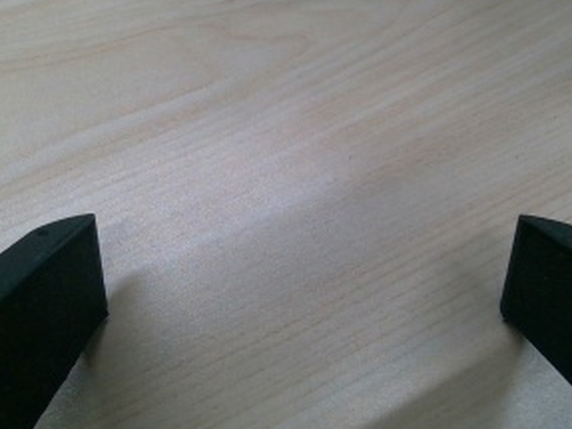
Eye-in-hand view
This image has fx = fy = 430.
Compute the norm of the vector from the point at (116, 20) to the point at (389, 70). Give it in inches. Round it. That's roughly 5 inches.
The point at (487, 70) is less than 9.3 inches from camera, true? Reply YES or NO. YES
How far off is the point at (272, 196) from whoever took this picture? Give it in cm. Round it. Close to 15 centimetres.
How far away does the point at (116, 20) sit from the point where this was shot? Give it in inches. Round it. I'd estimate 7 inches.
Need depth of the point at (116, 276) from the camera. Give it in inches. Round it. The camera is 5 inches from the point at (116, 276).
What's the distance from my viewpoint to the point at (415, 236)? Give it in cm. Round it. Depth: 14 centimetres.
